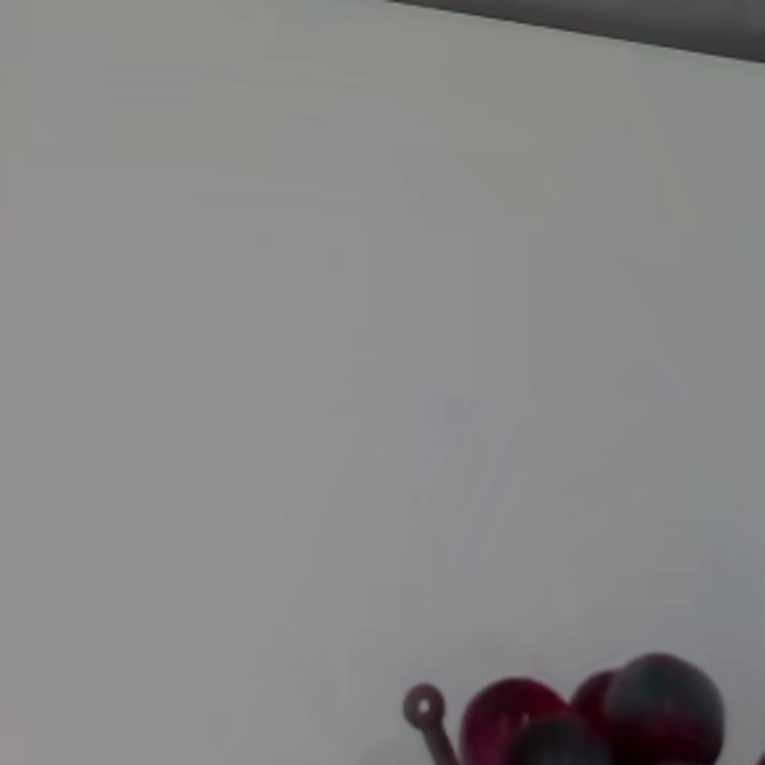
Would you mind estimating how wide the grape seen at (666, 713) is (centimetres)?
Answer:
1.7 cm.
